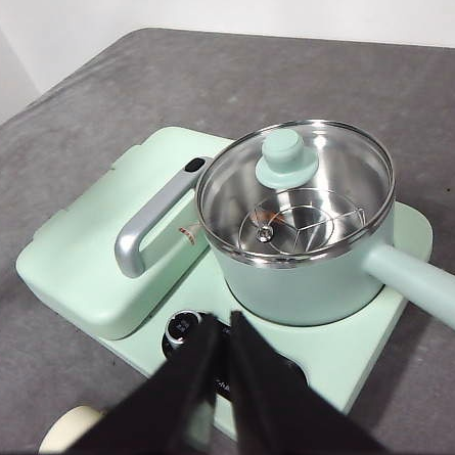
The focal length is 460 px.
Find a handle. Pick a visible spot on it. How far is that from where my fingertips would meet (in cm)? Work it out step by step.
Where the fingertips would meet: pixel (225, 328), depth ≈ 12.3 cm
Handle: pixel (133, 233), depth ≈ 40.7 cm
Ahead = object depth - fingertip depth = 40.7 - 12.3 = 28.4 cm
Right of the fingertips ≈ -7.9 cm
Down from the fingertips ≈ -1.5 cm
Distance = √(ahead² + right² + down²) = √(28.4² + (-7.9)² + (-1.5)²) = 29.5 cm
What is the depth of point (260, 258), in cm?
32.6
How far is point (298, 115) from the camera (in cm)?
67.6
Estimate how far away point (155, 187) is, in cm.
49.7
